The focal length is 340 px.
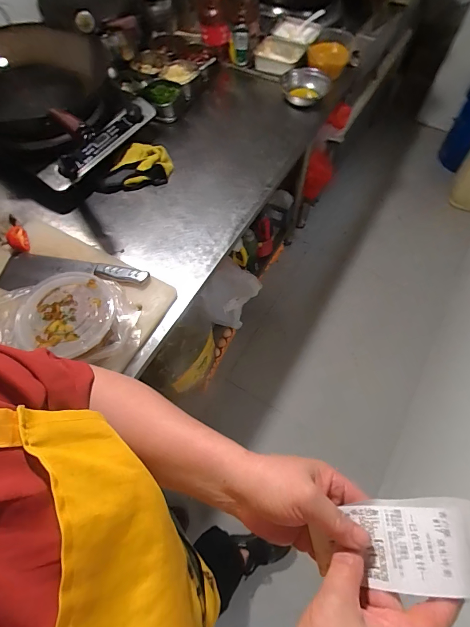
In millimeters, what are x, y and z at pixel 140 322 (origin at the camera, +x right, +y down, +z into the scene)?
(-176, 18, 638)

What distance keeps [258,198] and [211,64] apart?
0.52 metres

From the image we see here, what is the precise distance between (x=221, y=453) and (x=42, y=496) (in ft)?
0.48

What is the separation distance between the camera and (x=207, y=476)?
30.8 centimetres

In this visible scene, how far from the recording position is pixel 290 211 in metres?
1.48

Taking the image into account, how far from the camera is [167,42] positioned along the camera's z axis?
1.02 meters

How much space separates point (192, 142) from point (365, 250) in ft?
4.49

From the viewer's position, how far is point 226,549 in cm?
102.4

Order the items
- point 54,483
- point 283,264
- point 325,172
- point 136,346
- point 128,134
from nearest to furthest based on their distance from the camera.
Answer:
point 54,483 < point 136,346 < point 128,134 < point 325,172 < point 283,264

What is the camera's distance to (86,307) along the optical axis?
582mm

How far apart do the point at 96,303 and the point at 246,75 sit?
85.3cm

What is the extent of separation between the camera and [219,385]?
147.2 cm

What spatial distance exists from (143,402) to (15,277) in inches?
21.44

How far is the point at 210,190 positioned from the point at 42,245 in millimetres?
394

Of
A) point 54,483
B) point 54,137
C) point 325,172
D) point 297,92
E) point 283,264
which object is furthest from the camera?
point 283,264

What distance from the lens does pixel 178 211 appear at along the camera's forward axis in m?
0.79

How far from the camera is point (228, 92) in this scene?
0.97 m

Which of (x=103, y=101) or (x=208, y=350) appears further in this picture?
(x=208, y=350)

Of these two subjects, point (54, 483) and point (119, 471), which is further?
point (119, 471)

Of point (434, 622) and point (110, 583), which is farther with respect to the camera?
point (434, 622)

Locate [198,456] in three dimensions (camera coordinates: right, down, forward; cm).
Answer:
(-3.3, 13.1, 31.3)

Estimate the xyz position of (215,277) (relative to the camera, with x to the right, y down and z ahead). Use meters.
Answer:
(-0.060, -0.112, 1.068)

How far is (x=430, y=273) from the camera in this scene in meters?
1.85
